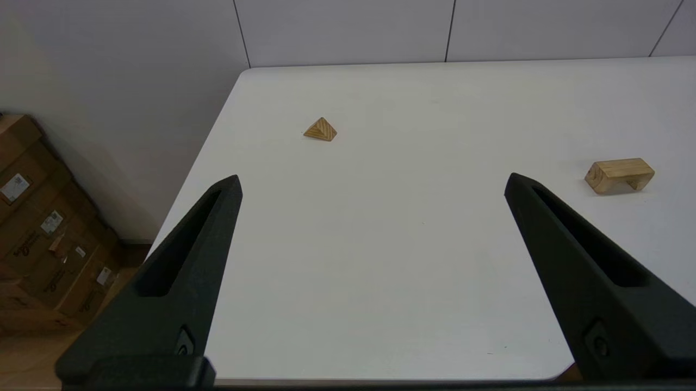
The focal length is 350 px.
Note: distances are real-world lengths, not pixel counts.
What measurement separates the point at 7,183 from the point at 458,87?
104.6 centimetres

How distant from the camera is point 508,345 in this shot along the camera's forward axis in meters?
0.313

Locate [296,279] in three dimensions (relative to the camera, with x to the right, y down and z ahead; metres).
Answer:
(-0.060, 0.083, 0.365)

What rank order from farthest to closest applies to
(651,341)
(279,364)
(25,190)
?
1. (25,190)
2. (279,364)
3. (651,341)

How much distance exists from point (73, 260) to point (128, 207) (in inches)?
7.97

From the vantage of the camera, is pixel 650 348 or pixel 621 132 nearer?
pixel 650 348

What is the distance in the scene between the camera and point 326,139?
53.1 cm

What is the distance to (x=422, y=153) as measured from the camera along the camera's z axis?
50.6cm

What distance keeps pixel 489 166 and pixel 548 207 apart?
1.330 ft

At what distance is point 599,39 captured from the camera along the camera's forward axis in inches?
26.60

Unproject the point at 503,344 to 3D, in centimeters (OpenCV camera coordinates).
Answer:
(13.5, 13.0, 31.4)

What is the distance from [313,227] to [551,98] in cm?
48.0

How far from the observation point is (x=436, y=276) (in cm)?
36.4

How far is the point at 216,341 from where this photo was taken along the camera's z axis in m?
0.321

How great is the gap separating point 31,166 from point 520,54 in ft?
3.902

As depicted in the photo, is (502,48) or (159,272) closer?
(159,272)

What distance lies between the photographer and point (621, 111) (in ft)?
1.873

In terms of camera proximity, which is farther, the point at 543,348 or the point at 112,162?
the point at 112,162

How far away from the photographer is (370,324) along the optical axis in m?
0.330

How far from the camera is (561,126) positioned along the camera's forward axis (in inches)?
21.45

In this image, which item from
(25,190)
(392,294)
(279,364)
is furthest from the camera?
(25,190)

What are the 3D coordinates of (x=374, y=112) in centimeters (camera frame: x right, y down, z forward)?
(3.6, -14.6, 58.3)
